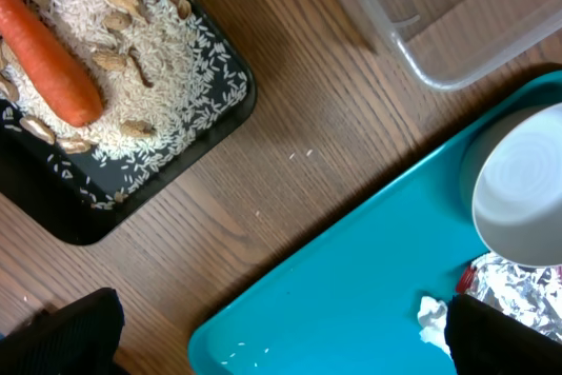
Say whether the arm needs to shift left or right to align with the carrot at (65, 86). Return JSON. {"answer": "left"}
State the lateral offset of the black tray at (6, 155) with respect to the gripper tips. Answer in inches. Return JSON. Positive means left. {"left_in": 7.9}
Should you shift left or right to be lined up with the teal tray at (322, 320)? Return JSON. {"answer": "right"}
